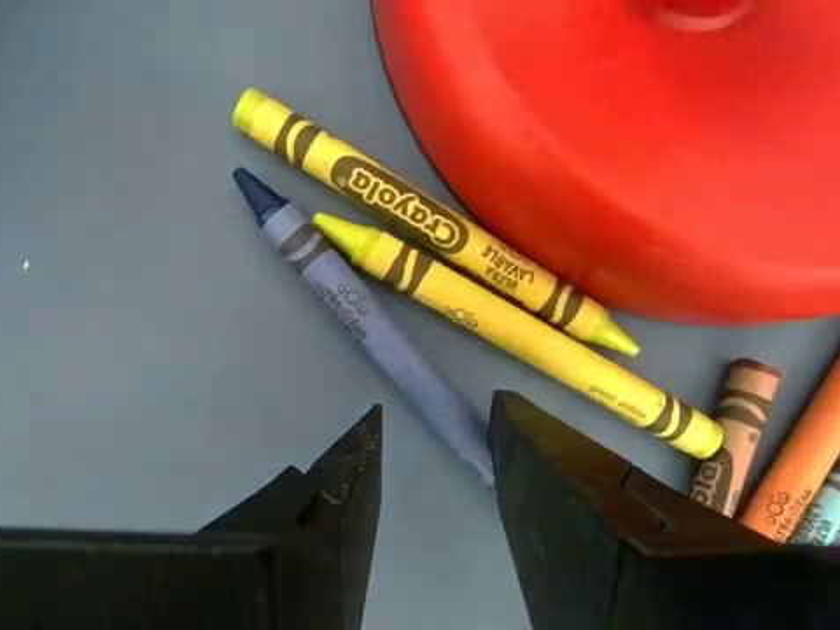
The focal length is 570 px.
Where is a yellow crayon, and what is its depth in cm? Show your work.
Pixel: (273, 125)
Endpoints: (239, 103), (637, 351)
Span in the image = √((637 - 239)² + (351 - 103)²) = 469 px
True span ≈ 8.9 cm
Depth = focal length · true span / span in the image = 570 · 8.9 / 469 = 10.8 cm
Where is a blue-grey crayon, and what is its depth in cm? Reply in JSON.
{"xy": [317, 261], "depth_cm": 10.7}
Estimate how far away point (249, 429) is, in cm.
10.9
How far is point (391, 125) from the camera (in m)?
0.112
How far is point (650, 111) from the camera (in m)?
0.091
